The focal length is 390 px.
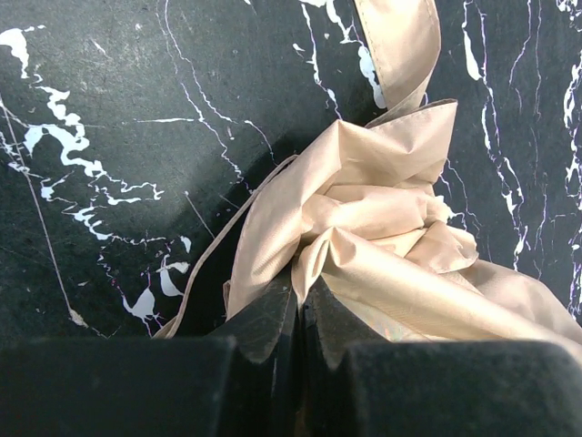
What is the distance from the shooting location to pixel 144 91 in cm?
12.0

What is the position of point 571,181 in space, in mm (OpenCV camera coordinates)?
(221, -29, 299)

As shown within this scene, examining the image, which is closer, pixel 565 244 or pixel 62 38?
pixel 62 38

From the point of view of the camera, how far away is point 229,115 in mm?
136

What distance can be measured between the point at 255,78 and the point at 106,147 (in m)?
0.055

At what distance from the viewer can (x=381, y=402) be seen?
32 mm

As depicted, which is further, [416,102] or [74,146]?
[416,102]

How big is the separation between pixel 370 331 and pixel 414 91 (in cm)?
11.8

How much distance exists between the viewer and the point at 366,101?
168mm

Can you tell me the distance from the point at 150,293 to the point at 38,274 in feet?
0.107

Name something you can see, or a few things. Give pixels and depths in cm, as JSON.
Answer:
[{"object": "umbrella", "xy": [382, 209], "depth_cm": 14.0}]

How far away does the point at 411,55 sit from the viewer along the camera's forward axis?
168 mm

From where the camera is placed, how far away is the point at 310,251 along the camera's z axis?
11.9 centimetres

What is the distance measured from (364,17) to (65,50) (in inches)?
4.33

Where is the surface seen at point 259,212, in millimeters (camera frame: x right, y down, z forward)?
(-10, -2, 124)

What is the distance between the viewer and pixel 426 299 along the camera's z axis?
0.406ft

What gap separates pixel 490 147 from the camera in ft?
0.744
